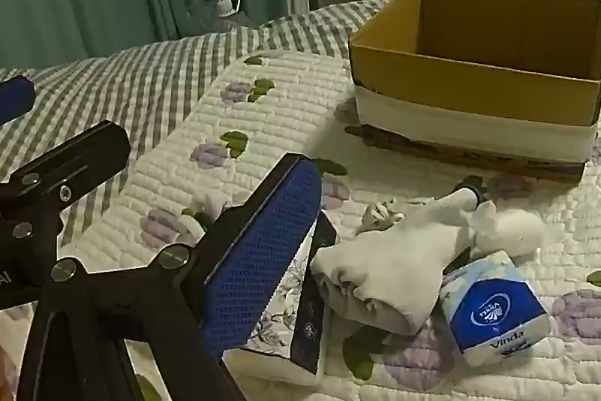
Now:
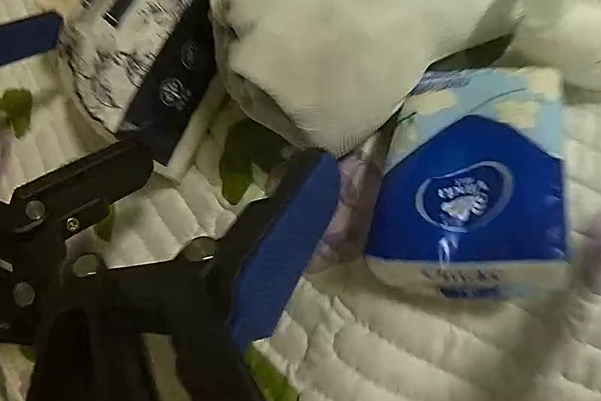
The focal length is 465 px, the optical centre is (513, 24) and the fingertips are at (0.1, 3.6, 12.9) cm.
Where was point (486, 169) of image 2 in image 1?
[495, 297]
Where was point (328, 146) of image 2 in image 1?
[417, 321]
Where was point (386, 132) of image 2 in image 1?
[436, 310]
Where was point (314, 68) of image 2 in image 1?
[402, 286]
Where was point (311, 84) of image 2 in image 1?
[403, 294]
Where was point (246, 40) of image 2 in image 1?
[365, 284]
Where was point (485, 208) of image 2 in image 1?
[503, 312]
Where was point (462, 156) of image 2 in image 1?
[482, 297]
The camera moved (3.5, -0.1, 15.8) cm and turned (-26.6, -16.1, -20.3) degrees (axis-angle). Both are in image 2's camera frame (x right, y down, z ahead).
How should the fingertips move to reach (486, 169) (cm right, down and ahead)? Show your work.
Match in image 1: (495, 297)
Lens distortion: too large to triangulate
Depth by eye: about 11.8 cm
Right of the camera = (x - centre x) * depth / focal length = (486 - 513) * 11.8 / 465 = -0.7 cm
Down from the camera = (y - centre y) * depth / focal length = (169 - 24) * 11.8 / 465 = 3.7 cm
Offset = (right, down, depth) - fingertips = (-0.7, 3.7, 11.8) - (0.1, 3.6, 12.9) = (-0.8, 0.1, -1.1) cm
Between the fingers? yes
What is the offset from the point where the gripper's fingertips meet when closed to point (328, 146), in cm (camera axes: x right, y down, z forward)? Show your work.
Match in image 1: (417, 321)
Lens distortion: too large to triangulate
Depth by eye: about 12.5 cm
Right of the camera: about -5.4 cm
Down from the camera: about 3.5 cm
Offset = (right, down, depth) - fingertips = (-5.4, 3.5, 12.5) - (0.1, 3.6, 12.9) = (-5.5, -0.1, -0.4) cm
Between the fingers? no
